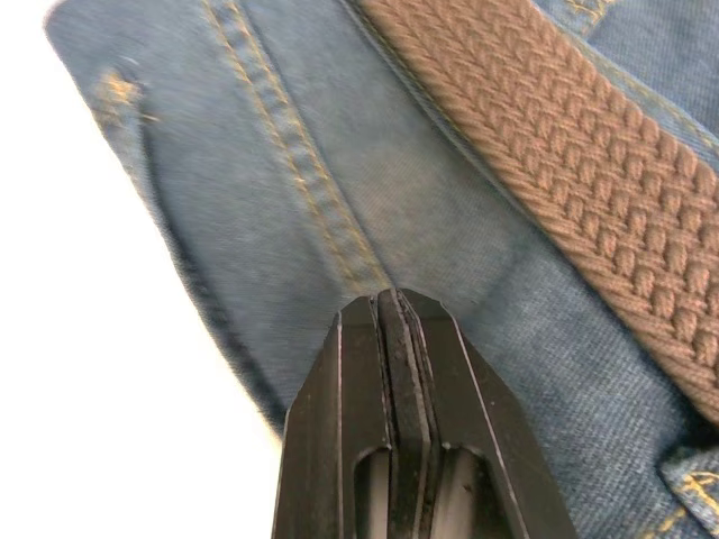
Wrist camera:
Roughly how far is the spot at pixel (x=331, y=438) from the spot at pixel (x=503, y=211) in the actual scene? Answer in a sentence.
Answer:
Measured in 3D, the distance from the spot at pixel (x=331, y=438) to the spot at pixel (x=503, y=211) is 7.4 centimeters.
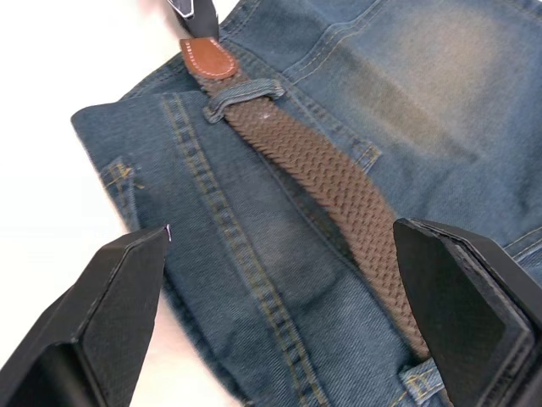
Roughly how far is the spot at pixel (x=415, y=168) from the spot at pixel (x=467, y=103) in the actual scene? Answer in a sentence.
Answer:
Measured in 3D, the distance from the spot at pixel (x=415, y=168) to the spot at pixel (x=467, y=103) is 7.3 centimeters.
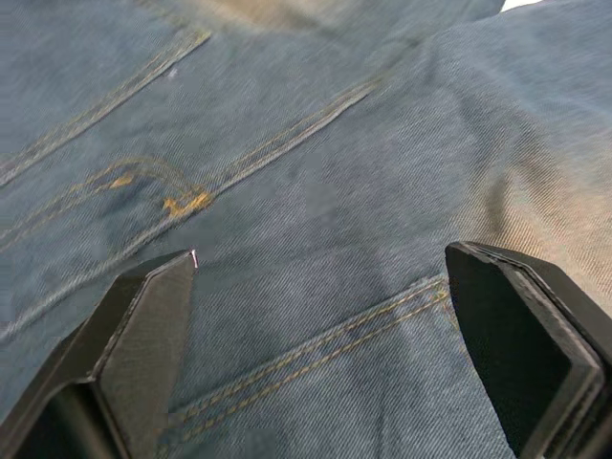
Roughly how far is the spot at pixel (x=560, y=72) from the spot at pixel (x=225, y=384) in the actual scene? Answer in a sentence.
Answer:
Measured in 3D, the distance from the spot at pixel (x=560, y=72) to the spot at pixel (x=225, y=384) is 25.3 centimeters.
